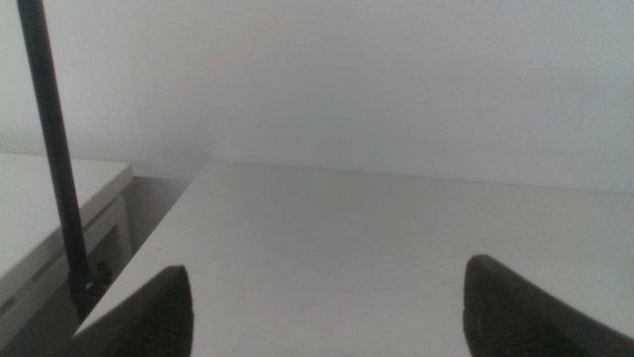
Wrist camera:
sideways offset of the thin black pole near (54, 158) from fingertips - 9.9 inches to the left
